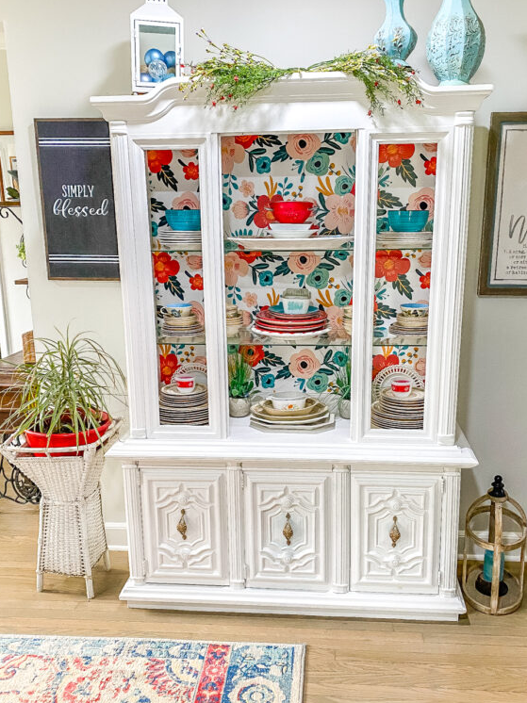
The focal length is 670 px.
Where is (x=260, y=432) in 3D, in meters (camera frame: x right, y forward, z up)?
(-0.01, 2.72, -0.33)

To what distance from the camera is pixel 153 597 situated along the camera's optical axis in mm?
2719

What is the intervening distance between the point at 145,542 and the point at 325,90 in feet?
6.13

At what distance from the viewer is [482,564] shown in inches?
121

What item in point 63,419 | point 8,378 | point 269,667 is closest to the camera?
point 269,667

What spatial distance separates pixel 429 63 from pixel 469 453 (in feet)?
4.70

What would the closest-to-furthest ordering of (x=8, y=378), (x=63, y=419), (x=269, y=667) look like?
(x=269, y=667)
(x=63, y=419)
(x=8, y=378)

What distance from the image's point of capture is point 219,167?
2.47 m

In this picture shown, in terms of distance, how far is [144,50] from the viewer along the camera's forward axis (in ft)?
8.36

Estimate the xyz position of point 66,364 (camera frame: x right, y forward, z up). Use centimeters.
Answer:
(-82, 279, -5)

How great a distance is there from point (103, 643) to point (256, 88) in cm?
212

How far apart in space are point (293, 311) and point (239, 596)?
3.87ft

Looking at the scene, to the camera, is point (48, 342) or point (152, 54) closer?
point (152, 54)

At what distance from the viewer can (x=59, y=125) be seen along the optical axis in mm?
2892

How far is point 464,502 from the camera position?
3.09m

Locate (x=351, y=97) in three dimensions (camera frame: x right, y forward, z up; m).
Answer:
(0.31, 2.34, 0.88)

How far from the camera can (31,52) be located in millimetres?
2871

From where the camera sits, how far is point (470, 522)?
3.11 meters

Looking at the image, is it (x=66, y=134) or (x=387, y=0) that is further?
(x=66, y=134)

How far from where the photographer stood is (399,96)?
2.32m

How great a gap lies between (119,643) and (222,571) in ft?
1.56

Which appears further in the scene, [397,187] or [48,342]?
[48,342]

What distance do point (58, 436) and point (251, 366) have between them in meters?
0.85
